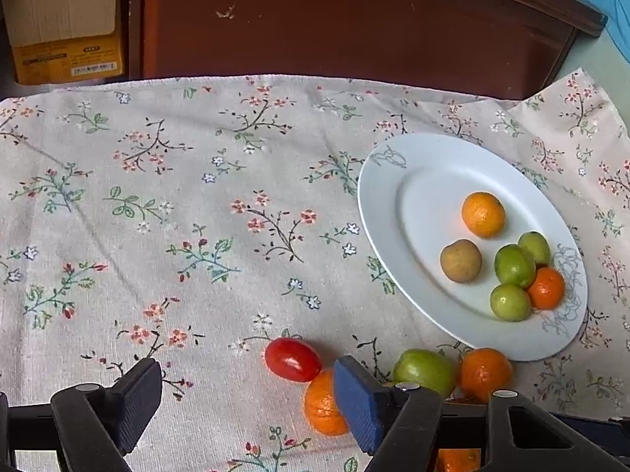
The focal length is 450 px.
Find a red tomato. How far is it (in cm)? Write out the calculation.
Pixel: (292, 358)
Endpoints: (266, 347), (319, 373)
Apparent size = sqrt((319 - 266)**2 + (373 - 347)**2) = 59 px
True size ~ 2.9 cm
Depth = focal length * true size / apparent size = 450 * 2.9 / 59 = 22.1 cm
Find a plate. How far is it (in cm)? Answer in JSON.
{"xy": [386, 180], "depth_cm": 30.5}
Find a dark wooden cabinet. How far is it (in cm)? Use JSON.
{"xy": [339, 6], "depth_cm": 31.6}
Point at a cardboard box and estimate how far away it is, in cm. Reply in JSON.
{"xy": [63, 19], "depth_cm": 38.7}
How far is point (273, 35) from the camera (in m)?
0.332
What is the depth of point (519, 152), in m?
0.386
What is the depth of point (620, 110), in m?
0.326
